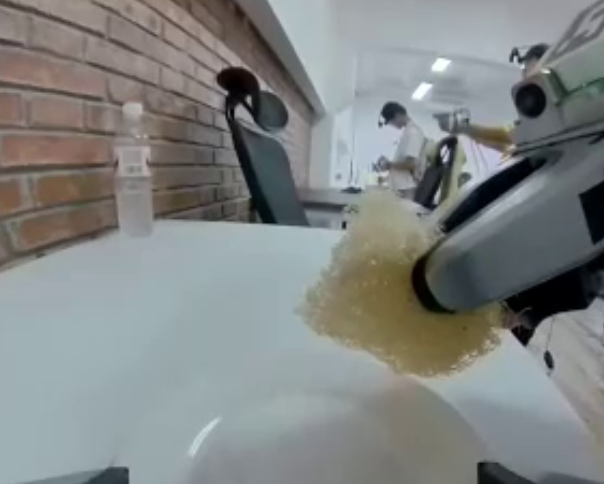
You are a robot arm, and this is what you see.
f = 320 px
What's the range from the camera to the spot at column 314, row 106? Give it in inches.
About 102.8 in.
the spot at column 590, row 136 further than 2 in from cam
yep
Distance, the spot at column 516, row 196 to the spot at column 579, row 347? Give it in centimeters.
About 258.5 cm.
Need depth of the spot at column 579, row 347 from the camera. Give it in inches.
About 69.6 in from the camera.
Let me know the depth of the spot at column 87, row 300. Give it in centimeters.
Looks like 28.0 cm.
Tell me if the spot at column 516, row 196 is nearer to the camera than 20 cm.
yep
